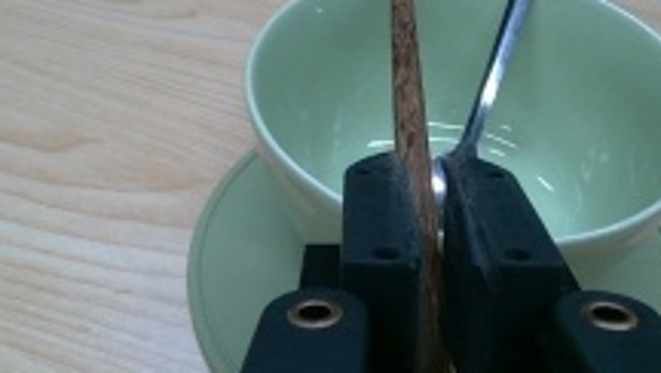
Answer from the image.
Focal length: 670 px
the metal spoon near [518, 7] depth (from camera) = 8.2 inches
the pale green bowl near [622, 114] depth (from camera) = 7.8 inches
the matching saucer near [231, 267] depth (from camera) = 8.3 inches
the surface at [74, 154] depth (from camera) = 10.1 inches
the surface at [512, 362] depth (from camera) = 3.0 inches
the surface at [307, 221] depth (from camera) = 6.4 inches
